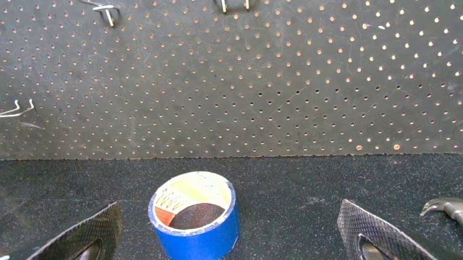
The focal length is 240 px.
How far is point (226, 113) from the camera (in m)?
0.350
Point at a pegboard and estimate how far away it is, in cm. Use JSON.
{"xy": [291, 78], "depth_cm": 31.4}
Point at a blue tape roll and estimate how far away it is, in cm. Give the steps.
Pixel: (206, 242)
Edges: (148, 215), (237, 215)
Span in pixels = 237 - 148 = 89 px
Actual span ≈ 8.9 cm
Distance from the camera = focal length * actual span / span in pixels = 240 * 8.9 / 89 = 24.0 cm
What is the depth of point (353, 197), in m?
0.285
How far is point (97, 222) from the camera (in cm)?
8.0
